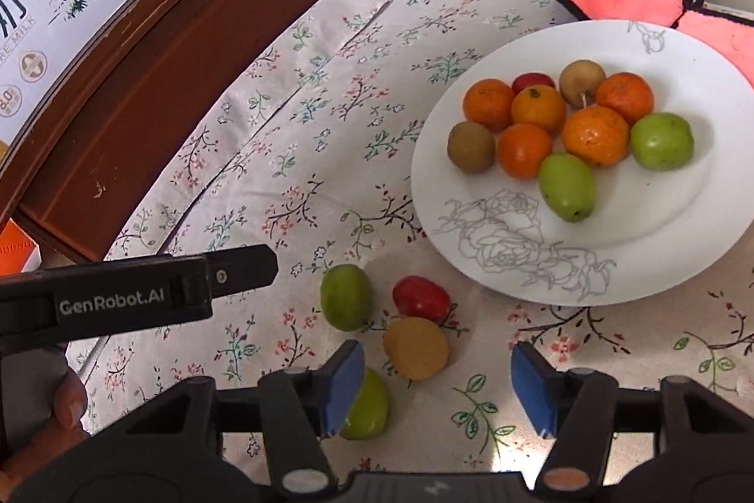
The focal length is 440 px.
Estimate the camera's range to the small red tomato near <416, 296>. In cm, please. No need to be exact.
21
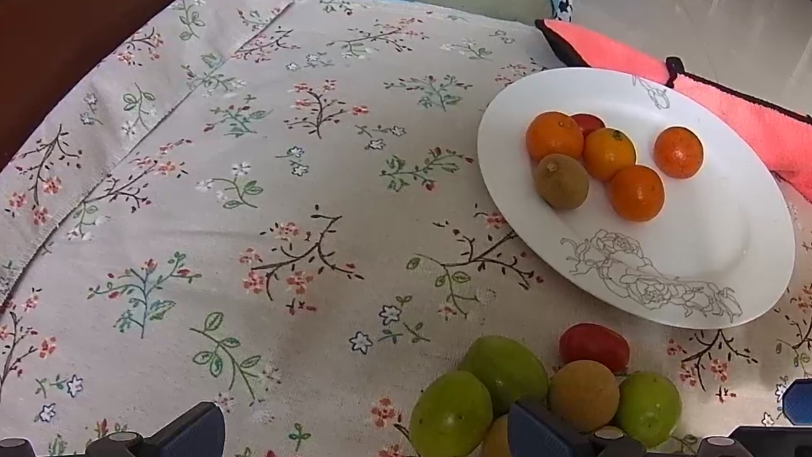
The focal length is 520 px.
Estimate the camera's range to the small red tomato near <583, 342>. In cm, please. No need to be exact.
20
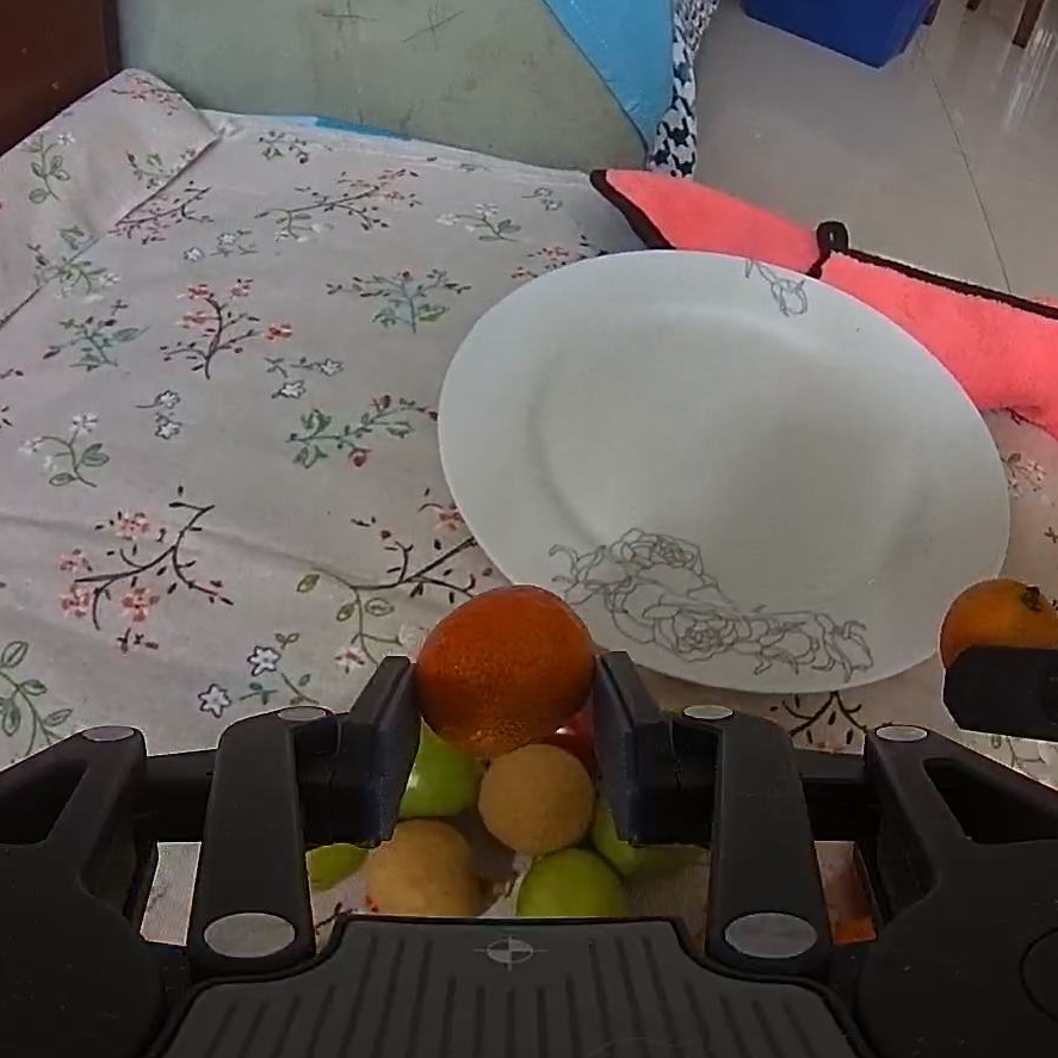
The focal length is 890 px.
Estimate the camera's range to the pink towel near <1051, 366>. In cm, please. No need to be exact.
32
